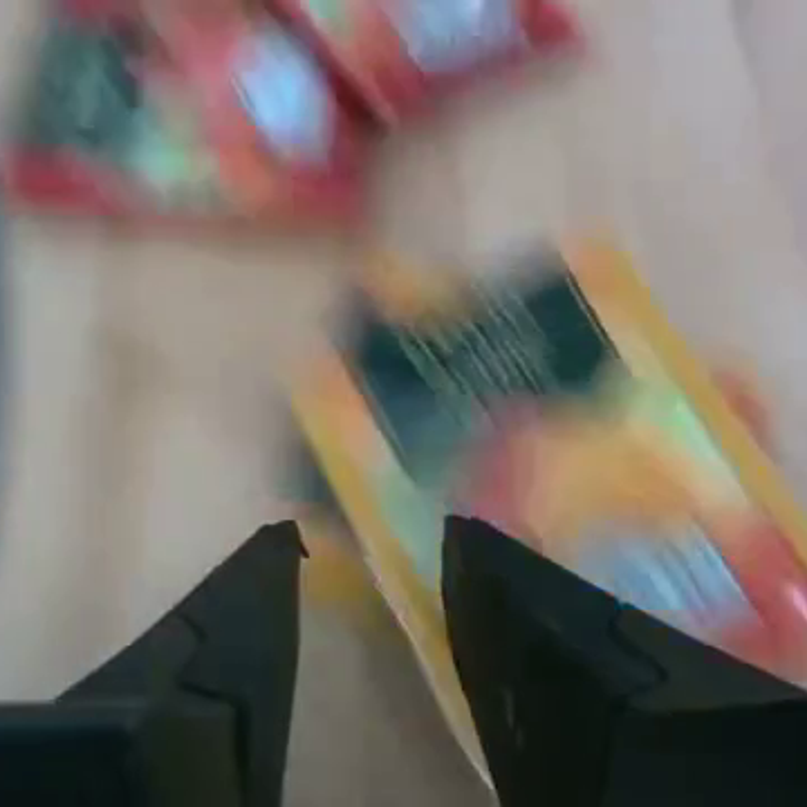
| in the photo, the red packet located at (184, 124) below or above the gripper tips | above |
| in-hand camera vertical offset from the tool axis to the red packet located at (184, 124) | 2.4 inches up |
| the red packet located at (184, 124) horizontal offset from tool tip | 1.4 inches to the left |
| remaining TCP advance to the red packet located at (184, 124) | 2.7 inches |
